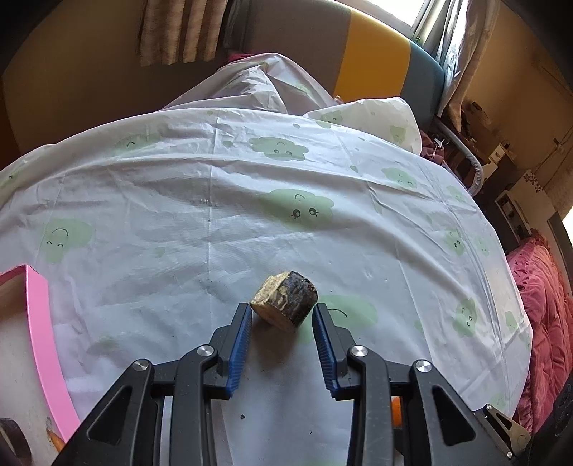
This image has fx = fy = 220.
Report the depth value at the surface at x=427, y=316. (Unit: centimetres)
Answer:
16.7 centimetres
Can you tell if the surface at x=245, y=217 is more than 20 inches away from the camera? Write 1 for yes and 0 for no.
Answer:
0
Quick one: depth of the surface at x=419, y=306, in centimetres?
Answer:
17.1 centimetres
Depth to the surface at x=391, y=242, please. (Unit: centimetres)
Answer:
19.9 centimetres
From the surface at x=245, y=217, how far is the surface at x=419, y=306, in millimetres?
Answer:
175 millimetres
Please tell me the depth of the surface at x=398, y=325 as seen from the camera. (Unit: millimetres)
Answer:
155 millimetres
